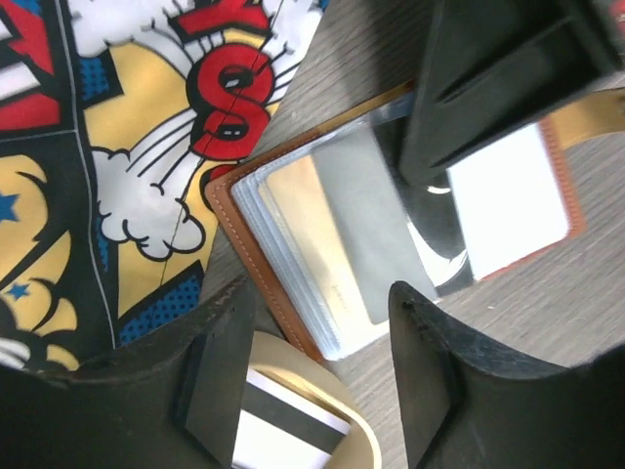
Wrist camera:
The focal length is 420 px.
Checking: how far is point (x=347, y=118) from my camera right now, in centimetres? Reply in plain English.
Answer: Point (x=347, y=118) lies at roughly 19.1 centimetres from the camera.
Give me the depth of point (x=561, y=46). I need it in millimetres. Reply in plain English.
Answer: Relative to the camera, point (x=561, y=46) sits at a depth of 133 millimetres.
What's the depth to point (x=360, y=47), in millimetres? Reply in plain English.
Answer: Point (x=360, y=47) has a depth from the camera of 188 millimetres.
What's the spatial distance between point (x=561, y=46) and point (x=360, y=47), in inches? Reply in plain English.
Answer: The distance from point (x=561, y=46) to point (x=360, y=47) is 3.3 inches.
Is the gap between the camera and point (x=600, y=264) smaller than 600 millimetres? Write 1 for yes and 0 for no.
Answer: 1
